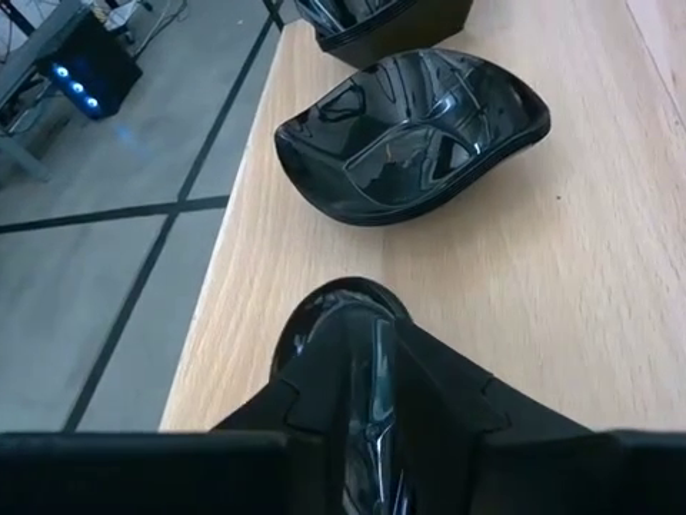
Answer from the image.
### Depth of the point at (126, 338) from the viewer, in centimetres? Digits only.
181.5

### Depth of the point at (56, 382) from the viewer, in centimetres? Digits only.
184.1

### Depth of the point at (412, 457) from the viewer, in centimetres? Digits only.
8.6

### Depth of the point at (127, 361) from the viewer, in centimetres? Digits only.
174.1

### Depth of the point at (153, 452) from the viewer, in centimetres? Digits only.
3.4

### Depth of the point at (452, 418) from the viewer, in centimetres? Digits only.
6.6

